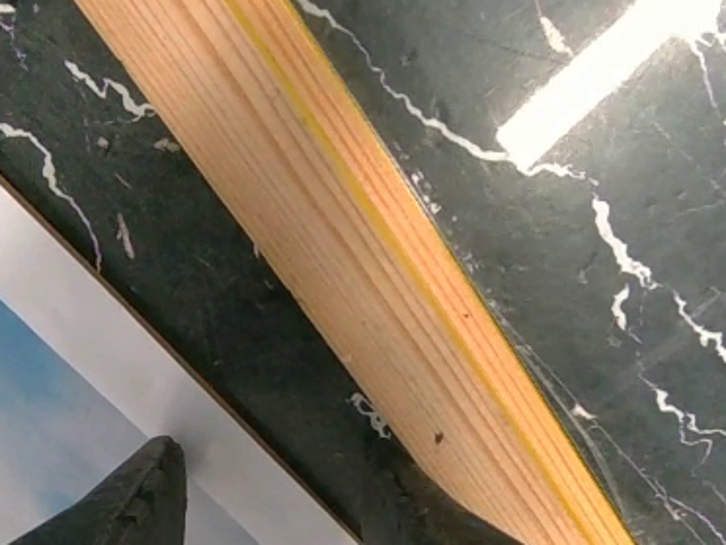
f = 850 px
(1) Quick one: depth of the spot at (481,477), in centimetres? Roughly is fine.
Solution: around 15 cm
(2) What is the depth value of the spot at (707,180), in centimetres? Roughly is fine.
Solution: around 13 cm
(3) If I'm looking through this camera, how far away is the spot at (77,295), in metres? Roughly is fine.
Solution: around 0.13 m
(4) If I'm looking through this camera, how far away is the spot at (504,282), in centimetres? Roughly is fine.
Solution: around 14 cm
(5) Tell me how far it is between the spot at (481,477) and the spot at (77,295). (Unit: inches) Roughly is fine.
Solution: around 3 in
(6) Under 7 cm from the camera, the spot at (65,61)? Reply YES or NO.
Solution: NO
